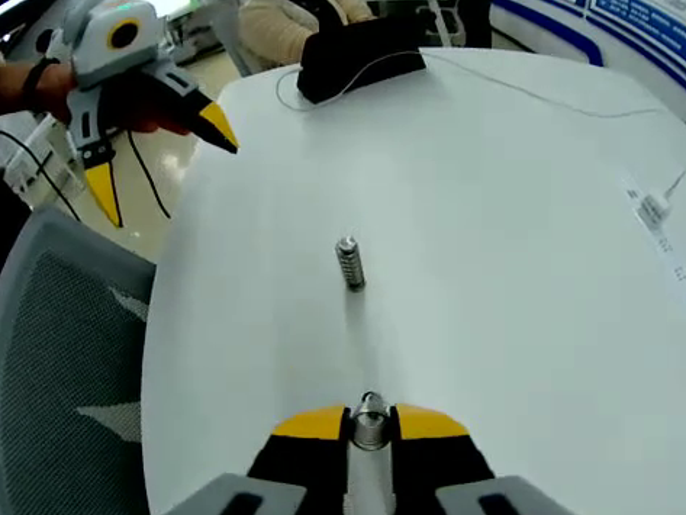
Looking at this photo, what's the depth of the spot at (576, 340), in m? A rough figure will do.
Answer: 0.19
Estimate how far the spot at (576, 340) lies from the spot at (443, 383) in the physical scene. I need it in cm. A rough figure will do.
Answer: 12
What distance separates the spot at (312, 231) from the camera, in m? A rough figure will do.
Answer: 0.29
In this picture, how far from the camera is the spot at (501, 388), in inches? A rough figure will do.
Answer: 7
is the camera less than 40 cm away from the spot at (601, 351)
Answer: Yes
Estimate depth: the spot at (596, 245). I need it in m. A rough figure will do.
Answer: 0.23
